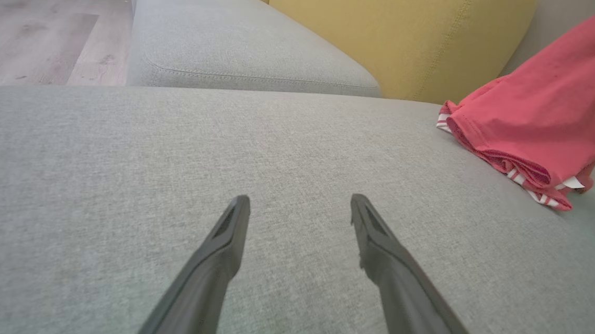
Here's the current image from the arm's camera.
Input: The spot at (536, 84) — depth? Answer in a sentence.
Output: The camera sees the spot at (536, 84) at a depth of 286 millimeters.
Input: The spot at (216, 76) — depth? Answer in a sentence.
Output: The camera sees the spot at (216, 76) at a depth of 451 millimeters.
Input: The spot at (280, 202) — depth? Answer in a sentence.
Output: The camera sees the spot at (280, 202) at a depth of 162 millimeters.
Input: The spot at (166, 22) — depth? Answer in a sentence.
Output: The camera sees the spot at (166, 22) at a depth of 556 millimeters.
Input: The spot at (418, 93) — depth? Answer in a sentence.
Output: The camera sees the spot at (418, 93) at a depth of 652 millimeters.
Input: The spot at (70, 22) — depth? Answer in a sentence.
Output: The camera sees the spot at (70, 22) at a depth of 1436 millimeters.
